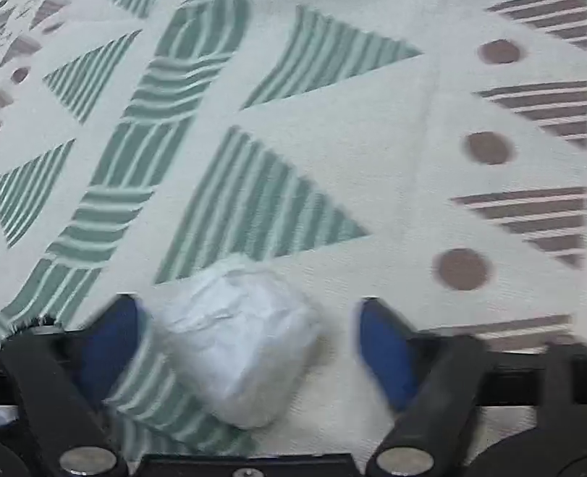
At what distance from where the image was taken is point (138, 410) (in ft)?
0.558

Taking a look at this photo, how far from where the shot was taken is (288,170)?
0.660ft

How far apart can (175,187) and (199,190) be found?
0.015 metres

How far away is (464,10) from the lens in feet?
0.686

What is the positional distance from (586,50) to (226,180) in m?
0.154

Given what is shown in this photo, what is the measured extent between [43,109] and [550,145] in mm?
287

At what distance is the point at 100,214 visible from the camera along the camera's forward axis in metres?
0.242

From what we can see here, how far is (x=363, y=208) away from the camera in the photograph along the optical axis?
18.5 cm

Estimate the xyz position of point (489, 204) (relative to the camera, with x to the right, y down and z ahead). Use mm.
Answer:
(65, -10, 172)

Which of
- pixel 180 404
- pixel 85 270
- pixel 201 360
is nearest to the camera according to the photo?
pixel 201 360

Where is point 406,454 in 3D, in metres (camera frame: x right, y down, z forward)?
(0.014, 0.027, 0.062)

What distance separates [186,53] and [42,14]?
0.193 m

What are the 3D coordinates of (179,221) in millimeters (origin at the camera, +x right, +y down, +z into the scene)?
(-45, -6, 210)

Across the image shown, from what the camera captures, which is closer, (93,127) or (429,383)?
(429,383)

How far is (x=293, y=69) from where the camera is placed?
0.230 metres

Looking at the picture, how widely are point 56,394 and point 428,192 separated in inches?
5.54

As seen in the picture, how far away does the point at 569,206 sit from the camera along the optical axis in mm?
163

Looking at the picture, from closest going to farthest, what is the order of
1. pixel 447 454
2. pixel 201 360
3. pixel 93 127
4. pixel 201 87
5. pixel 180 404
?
pixel 447 454 < pixel 201 360 < pixel 180 404 < pixel 201 87 < pixel 93 127

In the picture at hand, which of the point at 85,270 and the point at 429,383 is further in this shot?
the point at 85,270

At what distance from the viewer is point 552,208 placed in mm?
165

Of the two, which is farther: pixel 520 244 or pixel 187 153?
pixel 187 153

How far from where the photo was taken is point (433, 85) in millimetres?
199

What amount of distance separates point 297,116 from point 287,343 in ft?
0.329
